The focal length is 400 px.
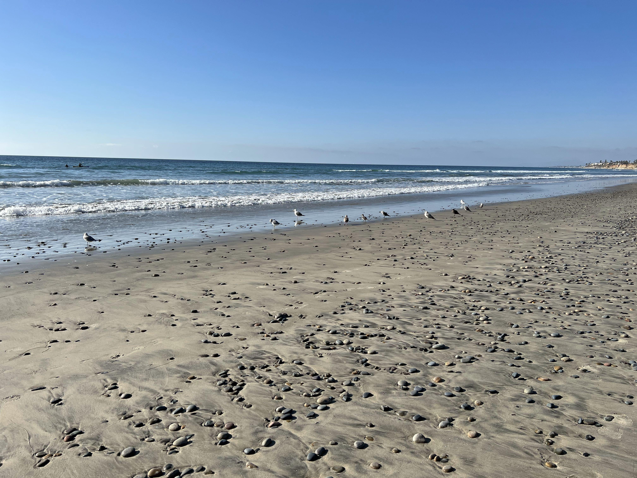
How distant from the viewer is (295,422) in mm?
3527

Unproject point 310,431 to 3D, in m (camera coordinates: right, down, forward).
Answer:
(-0.07, 1.65, 3.41)

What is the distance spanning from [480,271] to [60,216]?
16.5 m

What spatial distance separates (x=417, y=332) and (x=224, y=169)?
71667 millimetres

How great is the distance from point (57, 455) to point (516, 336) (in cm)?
511

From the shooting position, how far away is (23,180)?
34.6 meters

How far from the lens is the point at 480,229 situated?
14.3m

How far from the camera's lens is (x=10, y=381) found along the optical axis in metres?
4.14

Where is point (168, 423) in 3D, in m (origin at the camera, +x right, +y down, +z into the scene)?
(-1.33, 1.63, 3.52)

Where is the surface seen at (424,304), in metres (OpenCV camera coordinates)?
(1.72, 1.07, 6.44)

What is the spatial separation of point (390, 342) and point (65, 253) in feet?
28.9

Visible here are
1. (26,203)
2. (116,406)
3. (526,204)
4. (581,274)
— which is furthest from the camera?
(526,204)

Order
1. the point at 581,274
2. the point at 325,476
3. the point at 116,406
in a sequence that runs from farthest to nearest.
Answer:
the point at 581,274, the point at 116,406, the point at 325,476

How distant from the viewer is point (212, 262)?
9.20 metres

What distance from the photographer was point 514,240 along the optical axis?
12.0 meters

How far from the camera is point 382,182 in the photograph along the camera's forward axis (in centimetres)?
4525

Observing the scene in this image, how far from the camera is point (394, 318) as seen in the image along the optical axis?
5871mm

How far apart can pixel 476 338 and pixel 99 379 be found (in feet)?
14.7

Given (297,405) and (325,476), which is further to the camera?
(297,405)

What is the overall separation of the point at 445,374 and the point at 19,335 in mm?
5387

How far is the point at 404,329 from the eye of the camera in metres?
5.48

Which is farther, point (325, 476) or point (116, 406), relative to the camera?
point (116, 406)

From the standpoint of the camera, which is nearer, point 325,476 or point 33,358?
point 325,476
